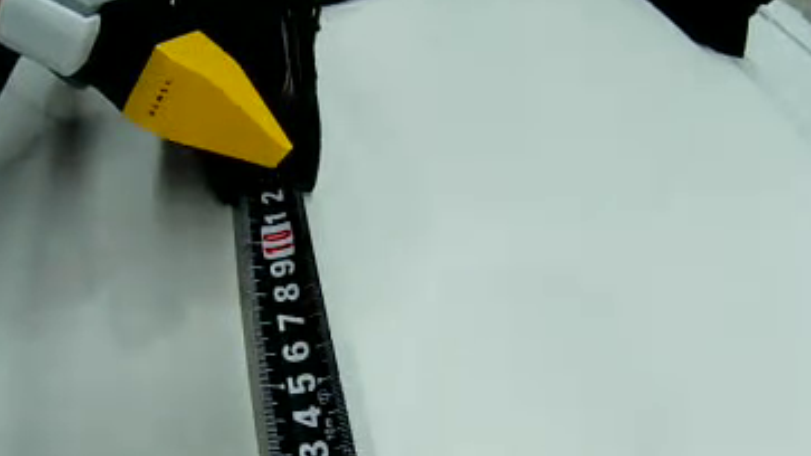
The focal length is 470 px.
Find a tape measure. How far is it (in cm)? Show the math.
Pixel: (302, 423)
Opposite edges: (252, 388), (335, 371)
Size in pixels = √((335 - 252)² + (388 - 371)²) = 85 px
Actual size ≈ 2.2 cm
Distance = focal length · actual size / size in pixels = 470 · 2.2 / 85 = 12.2 cm
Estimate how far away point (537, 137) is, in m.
0.192
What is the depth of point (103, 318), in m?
0.159
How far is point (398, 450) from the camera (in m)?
0.136
